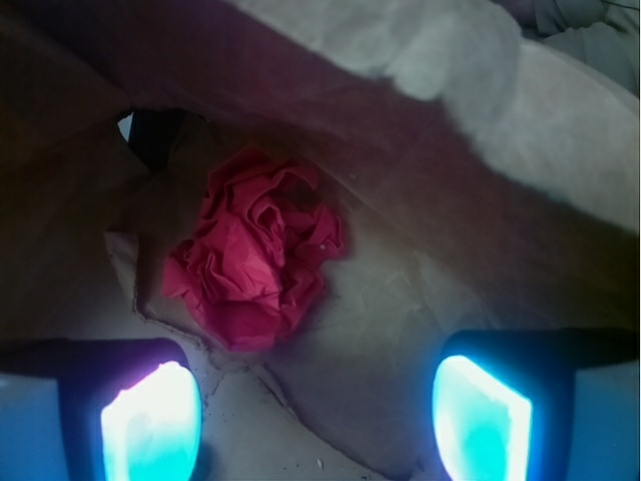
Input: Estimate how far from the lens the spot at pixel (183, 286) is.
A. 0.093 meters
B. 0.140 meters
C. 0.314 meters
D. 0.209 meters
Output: A
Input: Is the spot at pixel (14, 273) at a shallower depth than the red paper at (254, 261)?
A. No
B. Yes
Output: A
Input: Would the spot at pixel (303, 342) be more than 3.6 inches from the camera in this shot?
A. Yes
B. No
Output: A
